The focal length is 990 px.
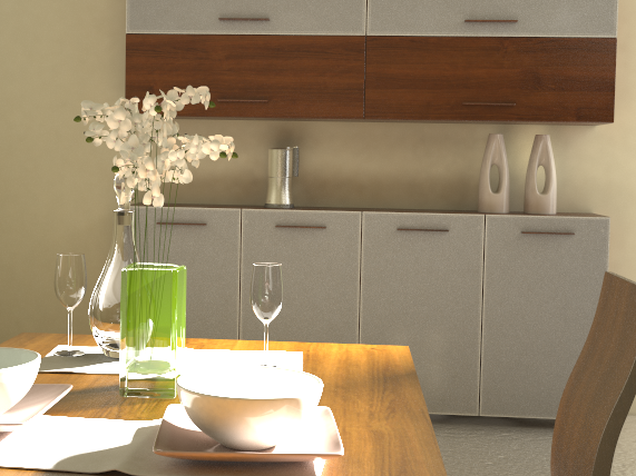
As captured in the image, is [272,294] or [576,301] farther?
[576,301]

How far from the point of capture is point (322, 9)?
4.67 m

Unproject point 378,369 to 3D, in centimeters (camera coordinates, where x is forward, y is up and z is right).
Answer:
(222, -29, 13)

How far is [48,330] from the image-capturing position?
518cm

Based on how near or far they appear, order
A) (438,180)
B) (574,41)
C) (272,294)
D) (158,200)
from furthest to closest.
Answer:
(438,180) → (574,41) → (272,294) → (158,200)

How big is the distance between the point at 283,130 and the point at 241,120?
0.22 meters

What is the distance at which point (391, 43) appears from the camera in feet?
15.3

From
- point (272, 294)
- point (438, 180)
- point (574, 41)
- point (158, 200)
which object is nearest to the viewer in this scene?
point (158, 200)

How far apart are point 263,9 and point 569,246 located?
183cm

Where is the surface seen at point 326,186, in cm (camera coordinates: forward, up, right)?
(507, 27, 4)

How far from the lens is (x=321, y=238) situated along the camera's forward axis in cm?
475

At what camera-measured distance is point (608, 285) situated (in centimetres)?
221

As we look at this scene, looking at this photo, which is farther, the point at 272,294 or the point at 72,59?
the point at 72,59

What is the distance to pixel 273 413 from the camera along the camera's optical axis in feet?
4.81

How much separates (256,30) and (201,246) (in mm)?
1072

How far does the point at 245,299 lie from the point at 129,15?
149 centimetres

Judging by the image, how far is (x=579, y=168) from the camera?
5.02 metres

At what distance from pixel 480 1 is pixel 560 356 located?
1.71 m

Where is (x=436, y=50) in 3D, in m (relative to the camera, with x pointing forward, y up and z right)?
(4.66, 0.88, 0.55)

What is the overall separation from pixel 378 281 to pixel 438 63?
3.52 ft

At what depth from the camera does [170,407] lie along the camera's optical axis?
1.68m

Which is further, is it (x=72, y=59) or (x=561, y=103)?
(x=72, y=59)

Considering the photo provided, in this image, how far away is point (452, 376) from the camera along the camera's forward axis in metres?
4.78
